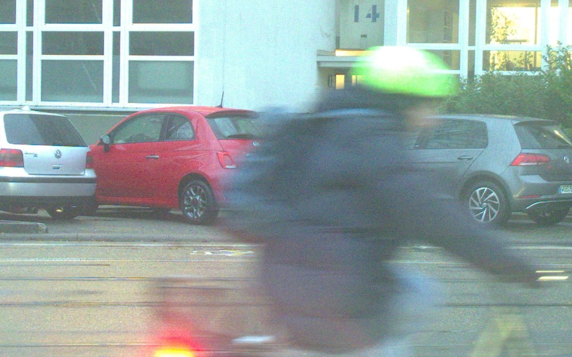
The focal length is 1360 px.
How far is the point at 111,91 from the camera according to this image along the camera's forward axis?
25786 millimetres

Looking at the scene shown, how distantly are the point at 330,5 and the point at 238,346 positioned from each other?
2730cm

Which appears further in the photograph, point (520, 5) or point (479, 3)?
point (520, 5)

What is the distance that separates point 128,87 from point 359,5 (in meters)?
8.35

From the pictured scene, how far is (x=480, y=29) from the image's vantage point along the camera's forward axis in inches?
1195

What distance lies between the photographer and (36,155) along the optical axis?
16.2 m

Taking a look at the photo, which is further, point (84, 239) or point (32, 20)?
point (32, 20)

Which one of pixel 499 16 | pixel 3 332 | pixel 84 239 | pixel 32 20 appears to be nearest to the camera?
pixel 3 332

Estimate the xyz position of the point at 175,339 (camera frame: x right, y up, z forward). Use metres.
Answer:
(-0.32, -0.46, 3.94)

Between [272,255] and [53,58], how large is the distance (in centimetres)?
2256

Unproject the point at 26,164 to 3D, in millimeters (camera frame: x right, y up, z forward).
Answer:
(-3077, 170, 16085)

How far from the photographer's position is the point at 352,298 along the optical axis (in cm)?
403

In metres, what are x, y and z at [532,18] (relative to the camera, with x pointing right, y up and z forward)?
(6.32, 4.09, 35.09)

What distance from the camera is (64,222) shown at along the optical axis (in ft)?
54.9

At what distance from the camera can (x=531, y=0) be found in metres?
35.3

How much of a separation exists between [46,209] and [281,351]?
12825 millimetres

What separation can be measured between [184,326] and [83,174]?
42.0ft

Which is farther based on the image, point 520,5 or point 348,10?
point 520,5

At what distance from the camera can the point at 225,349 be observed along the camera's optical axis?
12.8 feet

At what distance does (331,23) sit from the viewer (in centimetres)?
3083

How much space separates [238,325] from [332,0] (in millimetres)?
27525

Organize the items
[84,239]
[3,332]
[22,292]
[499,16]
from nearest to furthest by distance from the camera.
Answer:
[3,332] → [22,292] → [84,239] → [499,16]

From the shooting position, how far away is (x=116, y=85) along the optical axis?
25.5 m
